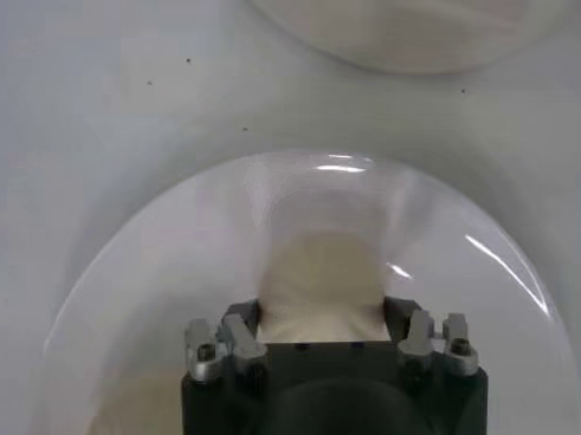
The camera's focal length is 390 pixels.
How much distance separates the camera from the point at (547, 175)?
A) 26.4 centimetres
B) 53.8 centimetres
A

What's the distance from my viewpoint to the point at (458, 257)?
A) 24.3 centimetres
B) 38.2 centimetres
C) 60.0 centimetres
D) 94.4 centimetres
A

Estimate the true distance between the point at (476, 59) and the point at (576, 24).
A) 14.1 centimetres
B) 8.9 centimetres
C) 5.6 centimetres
B

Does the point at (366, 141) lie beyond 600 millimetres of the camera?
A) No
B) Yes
A

